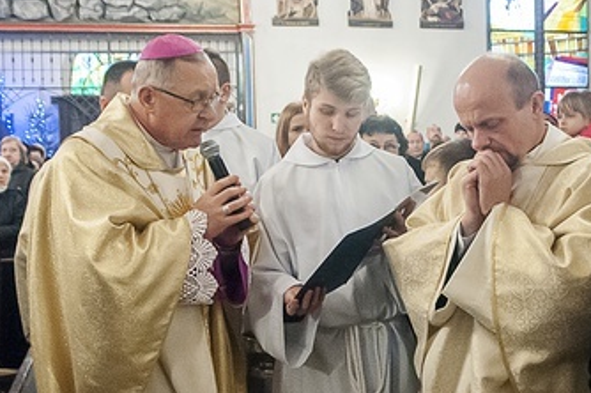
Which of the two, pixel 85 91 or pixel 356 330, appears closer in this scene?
pixel 356 330

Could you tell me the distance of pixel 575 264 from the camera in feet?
7.20

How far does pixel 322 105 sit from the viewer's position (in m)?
2.80

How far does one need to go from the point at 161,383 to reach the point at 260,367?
0.60 meters

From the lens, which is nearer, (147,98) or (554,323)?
(554,323)

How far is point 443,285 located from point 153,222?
847 millimetres

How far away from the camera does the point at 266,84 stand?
13943 millimetres

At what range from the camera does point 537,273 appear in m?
2.19

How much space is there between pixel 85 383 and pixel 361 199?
39.2 inches

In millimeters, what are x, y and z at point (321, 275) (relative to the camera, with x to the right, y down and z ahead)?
(74, 218, 2467)

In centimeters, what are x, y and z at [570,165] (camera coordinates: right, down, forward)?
(77, -9, 240)

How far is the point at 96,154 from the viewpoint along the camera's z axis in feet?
8.56

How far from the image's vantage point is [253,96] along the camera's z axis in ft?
45.6

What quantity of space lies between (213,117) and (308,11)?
11514mm

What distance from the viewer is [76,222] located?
2485 millimetres

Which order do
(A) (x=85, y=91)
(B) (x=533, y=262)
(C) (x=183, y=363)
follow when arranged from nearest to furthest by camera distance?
(B) (x=533, y=262) → (C) (x=183, y=363) → (A) (x=85, y=91)

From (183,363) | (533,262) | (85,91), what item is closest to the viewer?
(533,262)

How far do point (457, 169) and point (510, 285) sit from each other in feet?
1.93

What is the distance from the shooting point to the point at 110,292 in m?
2.45

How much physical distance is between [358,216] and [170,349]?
2.32 ft

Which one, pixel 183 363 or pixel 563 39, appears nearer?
pixel 183 363

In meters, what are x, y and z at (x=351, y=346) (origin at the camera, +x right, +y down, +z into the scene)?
(0.18, 0.47, 2.82)

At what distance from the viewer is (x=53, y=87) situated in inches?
555
